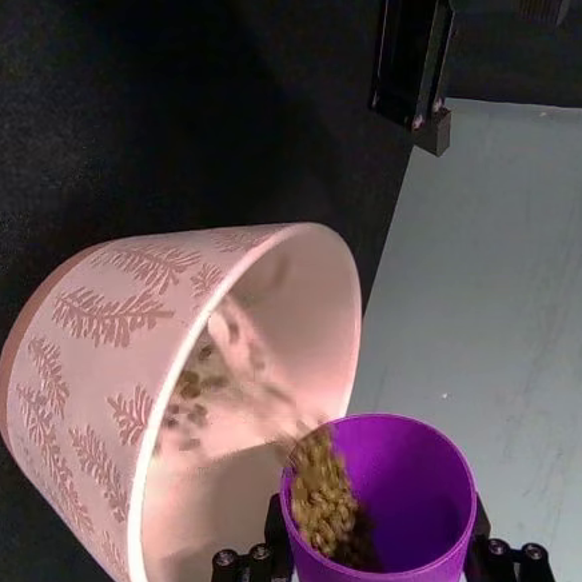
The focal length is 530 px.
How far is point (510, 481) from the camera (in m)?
0.673
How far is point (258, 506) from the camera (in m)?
0.217
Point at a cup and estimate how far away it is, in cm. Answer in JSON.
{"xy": [103, 341], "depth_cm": 13.3}
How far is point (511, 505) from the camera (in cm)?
66.9
